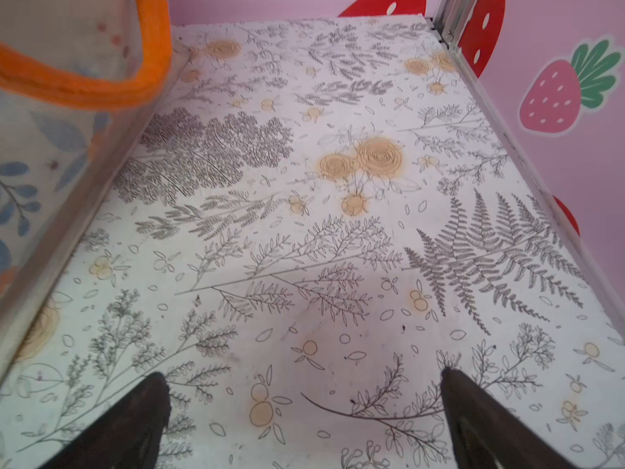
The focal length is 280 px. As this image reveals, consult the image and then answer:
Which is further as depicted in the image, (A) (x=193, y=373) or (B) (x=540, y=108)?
(B) (x=540, y=108)

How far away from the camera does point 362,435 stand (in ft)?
0.509

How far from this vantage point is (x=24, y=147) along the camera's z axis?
13.1 cm

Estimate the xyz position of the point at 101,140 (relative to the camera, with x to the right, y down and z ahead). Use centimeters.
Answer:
(-14.0, -5.8, 17.7)

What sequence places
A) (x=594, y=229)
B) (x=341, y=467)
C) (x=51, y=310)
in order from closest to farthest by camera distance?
(x=341, y=467), (x=51, y=310), (x=594, y=229)

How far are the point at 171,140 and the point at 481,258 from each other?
27.3 centimetres

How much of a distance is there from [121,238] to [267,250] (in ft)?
0.355

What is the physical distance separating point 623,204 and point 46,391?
41.0 centimetres

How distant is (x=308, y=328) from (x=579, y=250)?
0.720 feet

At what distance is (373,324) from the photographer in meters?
0.183

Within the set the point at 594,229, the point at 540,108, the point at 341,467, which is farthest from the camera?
the point at 540,108

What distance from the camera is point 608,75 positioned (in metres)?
0.233

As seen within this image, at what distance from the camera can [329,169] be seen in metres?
0.241

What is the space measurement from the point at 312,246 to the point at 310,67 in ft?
0.679

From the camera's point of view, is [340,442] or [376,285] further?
[376,285]

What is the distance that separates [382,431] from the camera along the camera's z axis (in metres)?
0.157

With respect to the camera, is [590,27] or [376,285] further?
[590,27]

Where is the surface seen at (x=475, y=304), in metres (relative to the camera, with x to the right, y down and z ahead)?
(0.111, 0.044, 0.195)

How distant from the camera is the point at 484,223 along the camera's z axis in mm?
226

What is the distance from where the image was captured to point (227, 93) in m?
0.279

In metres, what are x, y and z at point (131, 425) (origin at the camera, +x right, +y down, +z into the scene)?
(-0.050, 0.049, 0.075)

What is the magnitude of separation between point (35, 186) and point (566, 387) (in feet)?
1.059

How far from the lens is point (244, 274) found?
193 millimetres
